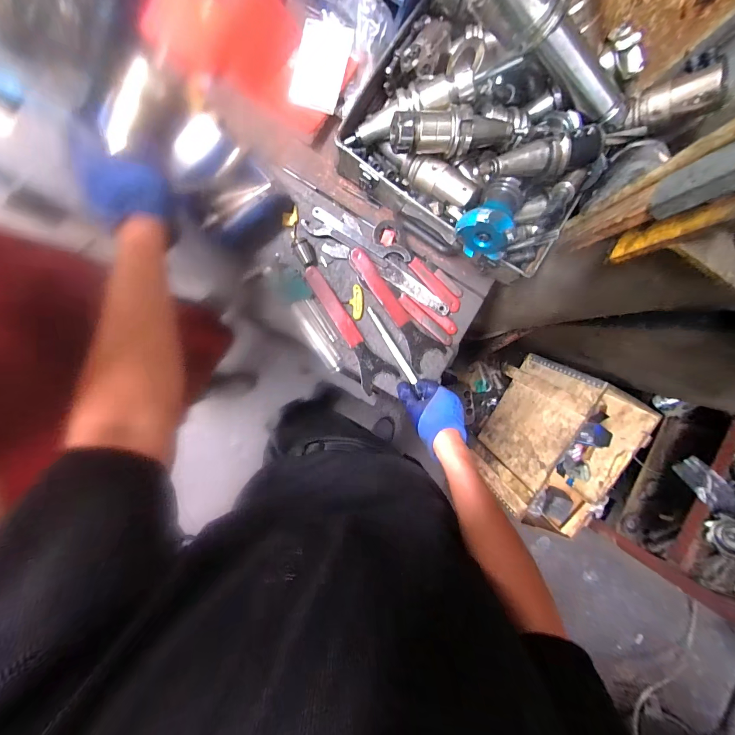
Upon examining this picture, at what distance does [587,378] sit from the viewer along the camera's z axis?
1019mm

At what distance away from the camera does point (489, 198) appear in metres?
0.49

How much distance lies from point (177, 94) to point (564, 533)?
1486 millimetres

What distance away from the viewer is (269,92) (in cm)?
52.8

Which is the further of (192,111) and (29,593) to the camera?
(192,111)

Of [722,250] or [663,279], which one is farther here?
[663,279]

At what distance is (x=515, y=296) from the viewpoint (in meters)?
0.79

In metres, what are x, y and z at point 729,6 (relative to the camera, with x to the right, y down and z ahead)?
(0.442, -0.441, 0.406)

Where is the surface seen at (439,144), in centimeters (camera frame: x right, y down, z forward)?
(9.8, -30.4, 45.3)

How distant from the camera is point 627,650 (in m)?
1.48

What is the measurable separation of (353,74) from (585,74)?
0.34 metres

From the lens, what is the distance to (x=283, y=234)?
22.07 inches

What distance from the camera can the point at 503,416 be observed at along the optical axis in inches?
49.88

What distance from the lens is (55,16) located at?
1.526ft

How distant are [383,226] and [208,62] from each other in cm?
36.2

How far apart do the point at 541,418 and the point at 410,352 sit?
766 millimetres

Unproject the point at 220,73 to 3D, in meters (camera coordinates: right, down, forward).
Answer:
(-0.229, -0.460, 0.519)

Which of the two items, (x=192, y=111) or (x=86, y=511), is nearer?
(x=86, y=511)

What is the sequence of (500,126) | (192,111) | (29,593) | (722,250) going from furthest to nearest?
(192,111) → (500,126) → (722,250) → (29,593)

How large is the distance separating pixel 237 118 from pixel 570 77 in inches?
19.25

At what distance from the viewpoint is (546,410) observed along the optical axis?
111.3 cm

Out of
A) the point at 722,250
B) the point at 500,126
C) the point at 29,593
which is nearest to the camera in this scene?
the point at 29,593

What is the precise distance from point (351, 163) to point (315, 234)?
0.12 metres
